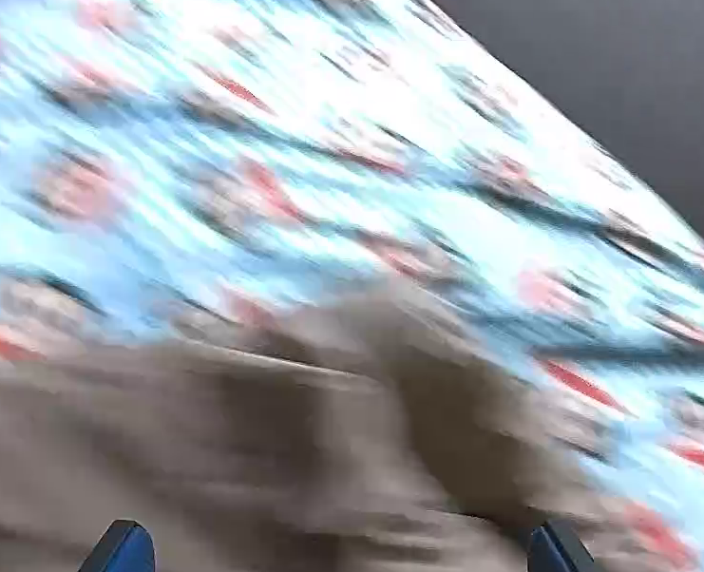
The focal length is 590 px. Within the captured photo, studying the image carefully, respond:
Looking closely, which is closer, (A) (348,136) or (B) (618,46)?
(A) (348,136)

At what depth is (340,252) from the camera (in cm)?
40.5

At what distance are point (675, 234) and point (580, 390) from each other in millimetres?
285

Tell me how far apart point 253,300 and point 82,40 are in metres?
0.312

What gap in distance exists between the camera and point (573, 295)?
0.451 m

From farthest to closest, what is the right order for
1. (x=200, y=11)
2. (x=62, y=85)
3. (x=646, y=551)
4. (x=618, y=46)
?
(x=618, y=46), (x=200, y=11), (x=62, y=85), (x=646, y=551)

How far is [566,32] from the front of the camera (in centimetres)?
91.6

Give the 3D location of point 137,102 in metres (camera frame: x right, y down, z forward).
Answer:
(-0.171, -0.153, 0.439)

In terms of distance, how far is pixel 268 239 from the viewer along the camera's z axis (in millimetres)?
395

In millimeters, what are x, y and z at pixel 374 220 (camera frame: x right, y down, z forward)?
(17, -48, 430)

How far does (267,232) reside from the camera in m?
0.399

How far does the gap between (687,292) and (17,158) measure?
23.56 inches

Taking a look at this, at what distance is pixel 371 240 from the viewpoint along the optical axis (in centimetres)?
41.8

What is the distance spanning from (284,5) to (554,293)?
1.269 feet

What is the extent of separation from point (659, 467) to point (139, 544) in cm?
39.9

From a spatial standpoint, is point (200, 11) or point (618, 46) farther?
point (618, 46)

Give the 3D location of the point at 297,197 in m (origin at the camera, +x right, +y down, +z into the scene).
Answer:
(-0.039, -0.065, 0.423)

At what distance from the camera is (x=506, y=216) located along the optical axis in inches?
18.84

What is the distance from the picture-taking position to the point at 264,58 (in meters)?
0.505

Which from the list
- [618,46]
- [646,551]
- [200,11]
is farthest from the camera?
[618,46]

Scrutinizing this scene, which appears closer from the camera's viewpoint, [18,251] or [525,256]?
[18,251]

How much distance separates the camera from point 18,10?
455 mm

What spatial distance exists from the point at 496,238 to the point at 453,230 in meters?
0.038
